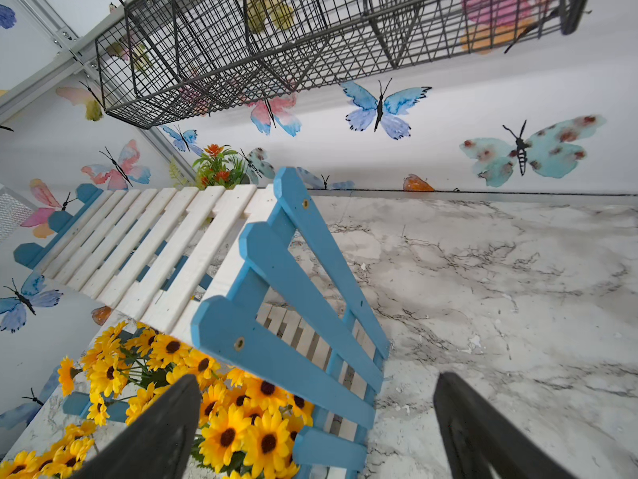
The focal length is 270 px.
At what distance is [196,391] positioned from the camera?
0.096 meters

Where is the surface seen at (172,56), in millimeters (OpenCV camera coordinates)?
(-280, -325, 499)

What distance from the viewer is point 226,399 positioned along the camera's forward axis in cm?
22.7

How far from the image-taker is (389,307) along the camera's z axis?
0.391 meters

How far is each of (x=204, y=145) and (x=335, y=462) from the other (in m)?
0.695

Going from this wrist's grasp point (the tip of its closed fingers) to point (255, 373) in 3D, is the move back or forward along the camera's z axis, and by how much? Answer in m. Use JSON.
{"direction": "forward", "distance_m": 0.043}

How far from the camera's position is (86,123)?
619mm

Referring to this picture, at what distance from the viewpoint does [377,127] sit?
17.79 inches

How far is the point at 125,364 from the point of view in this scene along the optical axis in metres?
0.283

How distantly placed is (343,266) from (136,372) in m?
0.269

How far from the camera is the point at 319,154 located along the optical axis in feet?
1.796

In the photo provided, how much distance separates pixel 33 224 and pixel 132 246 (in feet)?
1.980

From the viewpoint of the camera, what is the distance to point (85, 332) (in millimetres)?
660

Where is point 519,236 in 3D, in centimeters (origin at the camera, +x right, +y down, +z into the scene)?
(27.6, -0.3, 37.8)

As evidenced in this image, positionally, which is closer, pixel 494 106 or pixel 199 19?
pixel 494 106

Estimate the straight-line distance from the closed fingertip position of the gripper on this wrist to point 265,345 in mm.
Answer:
53

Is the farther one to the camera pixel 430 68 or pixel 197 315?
pixel 430 68

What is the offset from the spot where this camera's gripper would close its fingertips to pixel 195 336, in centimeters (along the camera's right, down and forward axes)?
(-4.8, -1.4, 1.1)

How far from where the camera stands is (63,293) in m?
0.619

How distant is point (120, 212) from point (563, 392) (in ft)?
1.522

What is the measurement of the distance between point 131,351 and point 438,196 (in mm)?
499

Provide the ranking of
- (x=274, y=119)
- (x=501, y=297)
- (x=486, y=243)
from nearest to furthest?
(x=501, y=297)
(x=486, y=243)
(x=274, y=119)

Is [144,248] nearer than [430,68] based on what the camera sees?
Yes

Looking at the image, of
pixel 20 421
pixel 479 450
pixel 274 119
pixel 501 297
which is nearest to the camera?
pixel 479 450

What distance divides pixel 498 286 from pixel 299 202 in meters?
0.321

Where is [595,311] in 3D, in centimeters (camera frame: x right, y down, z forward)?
(30.2, 7.4, 30.3)

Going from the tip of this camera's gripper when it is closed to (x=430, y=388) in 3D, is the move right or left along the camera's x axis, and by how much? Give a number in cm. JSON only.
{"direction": "right", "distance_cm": 13.2}
